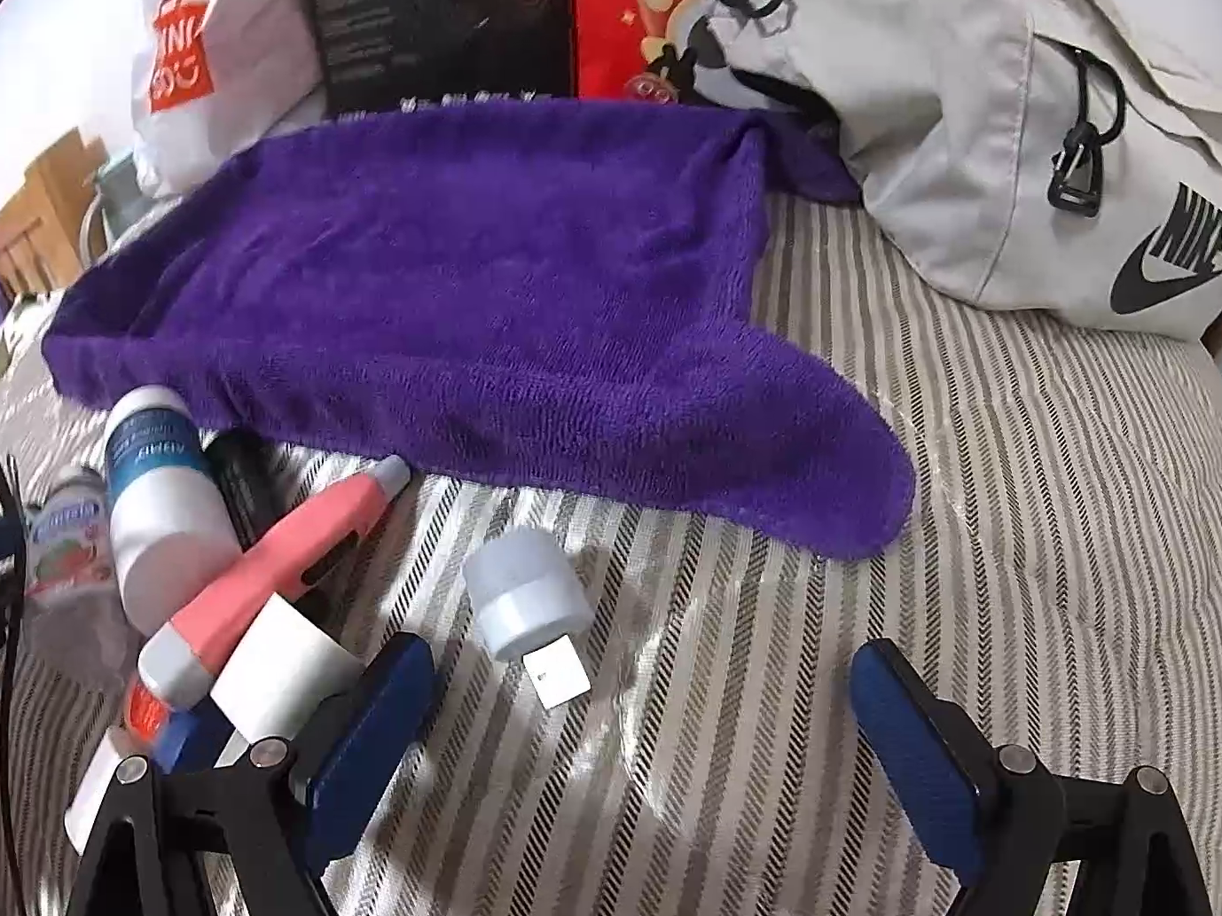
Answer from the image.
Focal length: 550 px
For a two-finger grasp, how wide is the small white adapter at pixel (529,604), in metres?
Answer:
0.024m.
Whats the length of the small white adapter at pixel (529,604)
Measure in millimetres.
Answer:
37mm.
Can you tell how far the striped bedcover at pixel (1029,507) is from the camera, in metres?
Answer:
0.139m.
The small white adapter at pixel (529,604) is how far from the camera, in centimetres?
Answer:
10.4cm.
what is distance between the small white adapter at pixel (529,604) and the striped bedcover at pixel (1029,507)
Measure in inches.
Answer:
5.8in.
